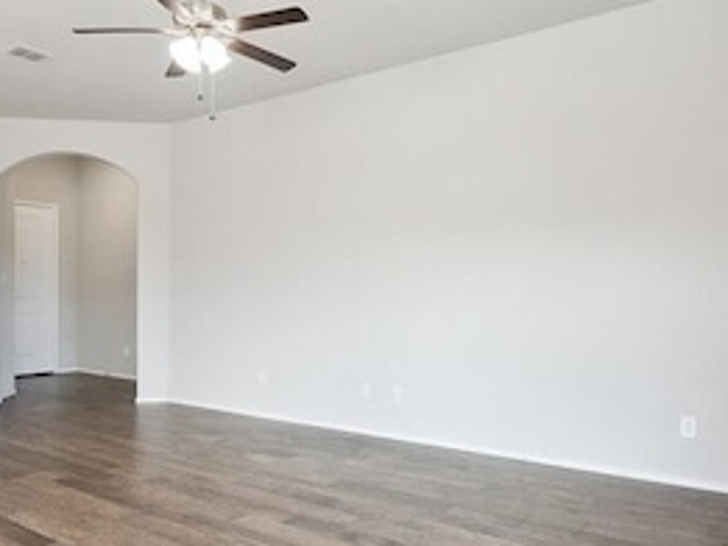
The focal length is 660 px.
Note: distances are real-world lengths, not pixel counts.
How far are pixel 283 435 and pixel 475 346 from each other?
1700 millimetres

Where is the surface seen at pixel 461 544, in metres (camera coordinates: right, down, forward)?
(0.44, 1.26, 2.93)

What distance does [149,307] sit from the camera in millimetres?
6759

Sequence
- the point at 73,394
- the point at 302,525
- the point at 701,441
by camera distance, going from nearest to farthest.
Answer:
the point at 302,525, the point at 701,441, the point at 73,394

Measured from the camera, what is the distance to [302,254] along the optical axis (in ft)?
19.0

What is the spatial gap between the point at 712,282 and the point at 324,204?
3.02 meters

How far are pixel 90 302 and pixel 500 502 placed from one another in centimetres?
715

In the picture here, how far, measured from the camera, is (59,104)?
6.05 metres

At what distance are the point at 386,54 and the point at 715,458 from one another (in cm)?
345

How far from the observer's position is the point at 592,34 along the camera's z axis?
14.2 ft

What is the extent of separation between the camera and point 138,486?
3733mm

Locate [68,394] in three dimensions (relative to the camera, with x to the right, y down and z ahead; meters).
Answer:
(-3.30, 1.39, 7.13)

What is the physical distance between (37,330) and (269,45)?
19.6ft

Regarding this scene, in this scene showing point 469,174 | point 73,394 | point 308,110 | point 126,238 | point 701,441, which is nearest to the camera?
point 701,441

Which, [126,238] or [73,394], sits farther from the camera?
[126,238]

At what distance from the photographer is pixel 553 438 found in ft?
14.2

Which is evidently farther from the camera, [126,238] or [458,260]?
[126,238]

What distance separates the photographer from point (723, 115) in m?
3.86

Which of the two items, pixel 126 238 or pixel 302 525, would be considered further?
pixel 126 238

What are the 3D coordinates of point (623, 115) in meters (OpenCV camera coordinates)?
(1.58, -0.93, 4.19)

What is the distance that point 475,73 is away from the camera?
15.8 ft

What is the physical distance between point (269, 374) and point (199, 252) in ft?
4.89

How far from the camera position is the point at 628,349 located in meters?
4.07
